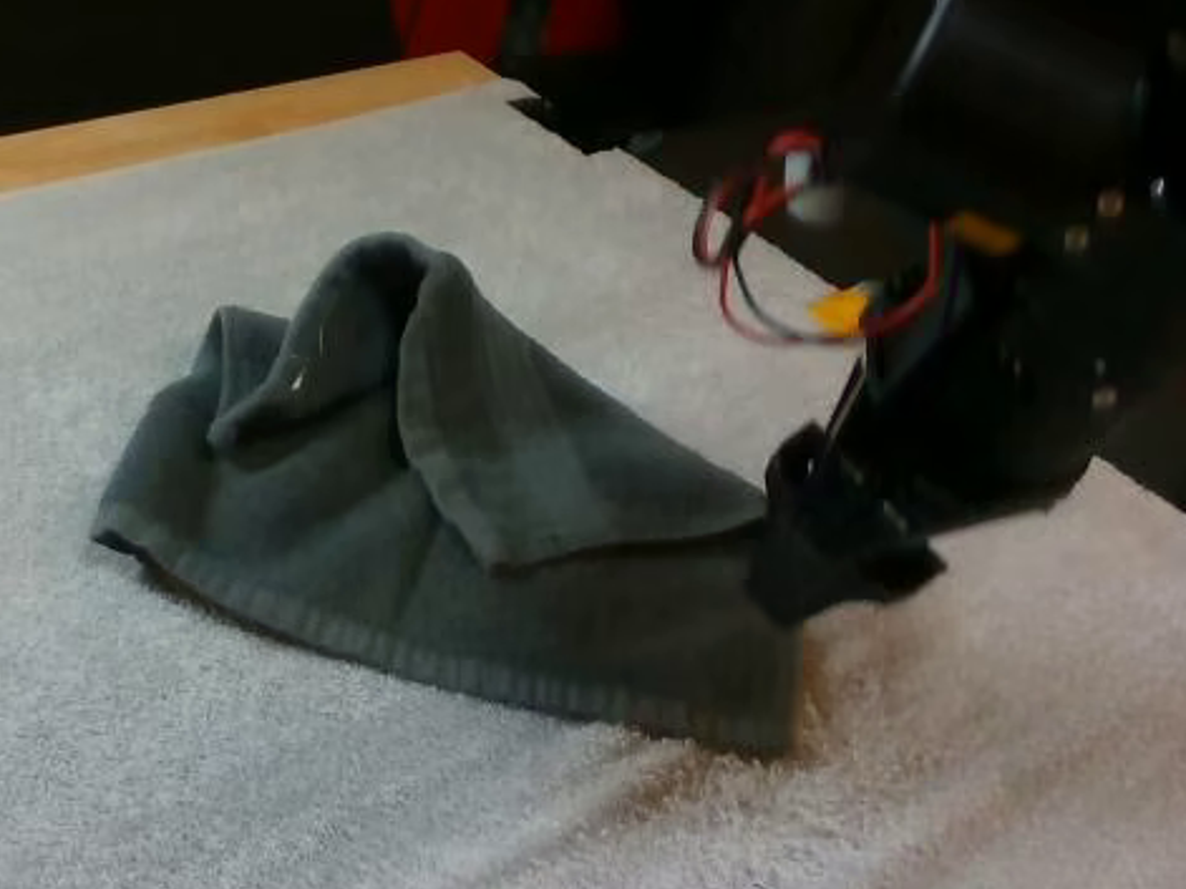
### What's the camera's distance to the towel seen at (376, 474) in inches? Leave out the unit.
24.5

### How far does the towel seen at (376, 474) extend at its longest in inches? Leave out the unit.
10.9

